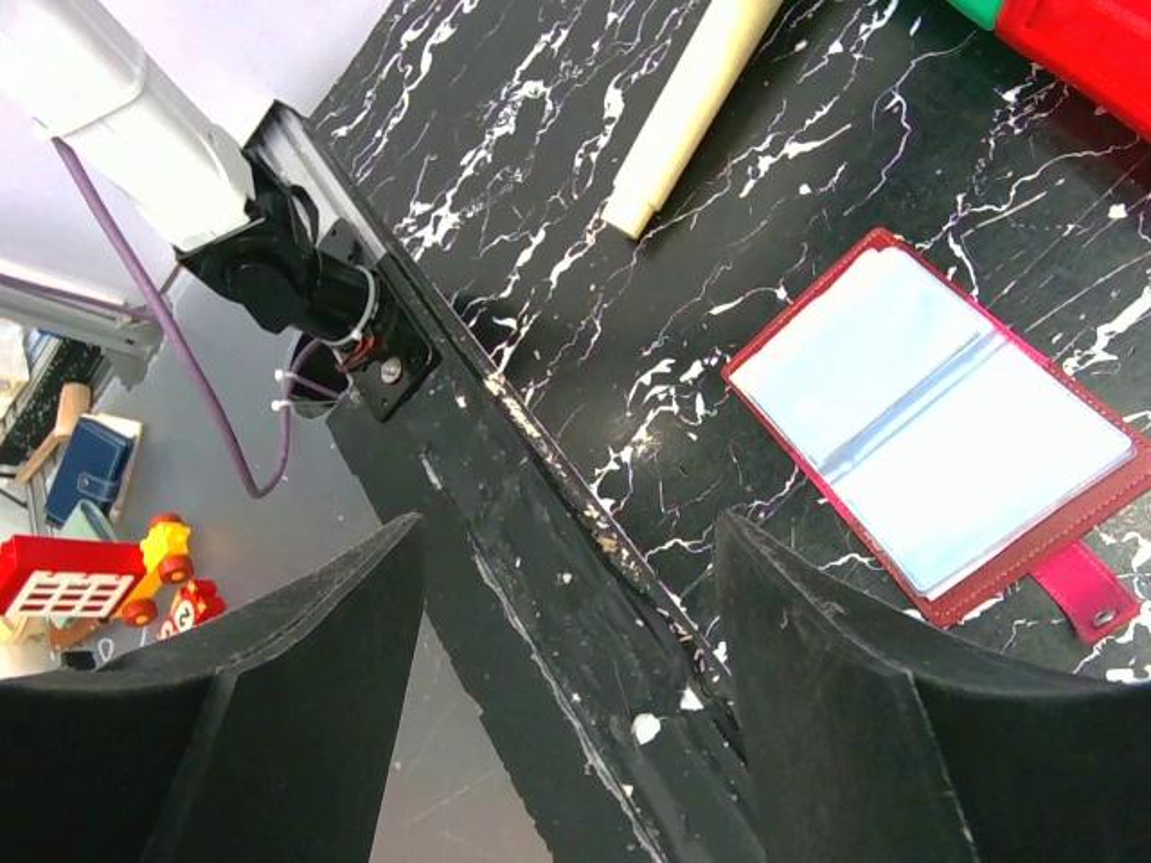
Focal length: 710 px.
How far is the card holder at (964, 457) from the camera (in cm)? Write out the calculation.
Actual size ≈ 15.8 cm
Opposite edges: (822, 277), (1055, 551)
Apparent size = √((1055 − 822)² + (551 − 277)²) = 360 px
Distance from the camera = focal length × actual size / apparent size = 710 × 15.8 / 360 = 31.2 cm
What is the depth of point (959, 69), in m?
0.336
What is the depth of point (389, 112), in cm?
60.2
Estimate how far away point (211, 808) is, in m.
0.063
